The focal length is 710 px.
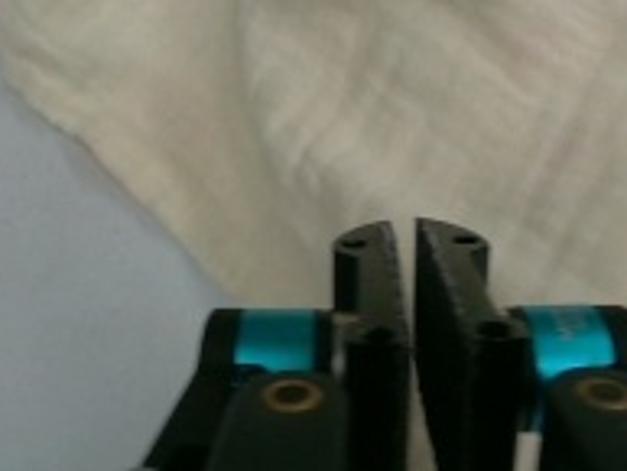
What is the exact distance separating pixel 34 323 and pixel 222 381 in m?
0.10

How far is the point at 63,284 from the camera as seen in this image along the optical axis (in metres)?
0.17

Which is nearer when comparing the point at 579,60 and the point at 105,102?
the point at 579,60

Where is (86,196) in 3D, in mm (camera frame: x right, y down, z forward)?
(-56, -10, 177)

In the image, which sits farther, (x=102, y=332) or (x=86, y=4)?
(x=86, y=4)

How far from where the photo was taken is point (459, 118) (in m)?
0.16

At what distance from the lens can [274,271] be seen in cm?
15.9

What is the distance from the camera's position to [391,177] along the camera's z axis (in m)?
0.16

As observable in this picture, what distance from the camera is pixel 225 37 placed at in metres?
0.19

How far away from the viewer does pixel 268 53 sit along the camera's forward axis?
0.592ft

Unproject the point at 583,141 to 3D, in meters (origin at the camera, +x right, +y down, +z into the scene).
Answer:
(0.060, -0.021, 0.157)

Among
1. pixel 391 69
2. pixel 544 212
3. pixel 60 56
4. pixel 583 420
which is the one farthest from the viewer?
pixel 60 56

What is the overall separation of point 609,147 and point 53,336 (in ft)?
0.43

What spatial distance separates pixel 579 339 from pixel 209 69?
0.14m

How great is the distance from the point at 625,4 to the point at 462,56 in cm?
4.4

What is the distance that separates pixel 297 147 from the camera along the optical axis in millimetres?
165

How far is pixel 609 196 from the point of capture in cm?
15.1
